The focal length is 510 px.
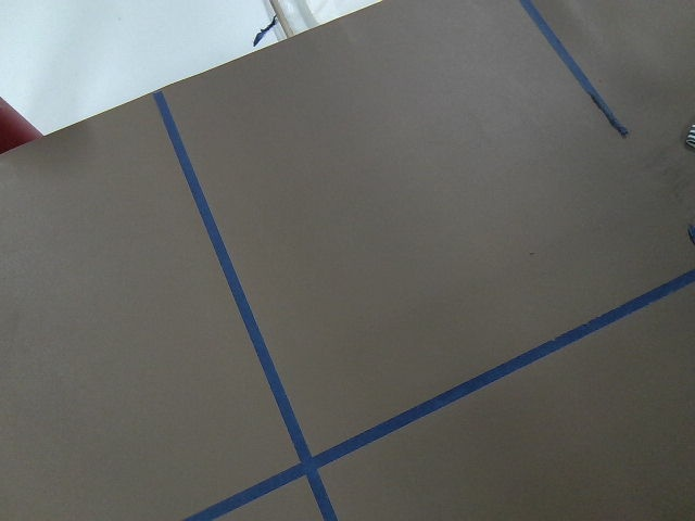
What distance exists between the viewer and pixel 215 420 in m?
0.429

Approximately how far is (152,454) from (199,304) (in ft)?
0.430

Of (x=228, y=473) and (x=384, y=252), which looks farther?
(x=384, y=252)

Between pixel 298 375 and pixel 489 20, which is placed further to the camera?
pixel 489 20

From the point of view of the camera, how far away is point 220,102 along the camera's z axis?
520mm

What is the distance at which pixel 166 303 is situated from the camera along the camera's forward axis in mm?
460

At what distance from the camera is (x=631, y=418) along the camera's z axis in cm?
41.9

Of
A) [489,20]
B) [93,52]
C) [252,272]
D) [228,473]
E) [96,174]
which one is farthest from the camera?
[93,52]

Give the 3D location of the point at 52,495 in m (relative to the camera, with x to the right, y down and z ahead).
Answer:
(-0.244, 0.192, 0.415)

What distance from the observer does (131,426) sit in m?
0.430

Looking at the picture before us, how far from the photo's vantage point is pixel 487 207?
478 mm

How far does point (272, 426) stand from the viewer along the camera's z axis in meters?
0.426

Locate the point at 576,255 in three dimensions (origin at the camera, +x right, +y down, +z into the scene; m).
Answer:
(0.208, -0.007, 0.461)

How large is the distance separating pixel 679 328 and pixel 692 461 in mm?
110

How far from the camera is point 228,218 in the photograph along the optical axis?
0.482 m

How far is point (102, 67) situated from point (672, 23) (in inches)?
26.60

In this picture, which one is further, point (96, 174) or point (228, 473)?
point (96, 174)

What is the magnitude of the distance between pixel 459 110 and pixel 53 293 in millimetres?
428

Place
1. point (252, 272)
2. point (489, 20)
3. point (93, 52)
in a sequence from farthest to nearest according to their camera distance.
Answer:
point (93, 52) → point (489, 20) → point (252, 272)

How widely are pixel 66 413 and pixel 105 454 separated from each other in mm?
51

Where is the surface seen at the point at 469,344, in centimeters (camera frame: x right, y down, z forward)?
(10.6, 7.1, 44.1)

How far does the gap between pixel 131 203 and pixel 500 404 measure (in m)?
0.387

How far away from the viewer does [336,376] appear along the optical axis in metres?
0.437
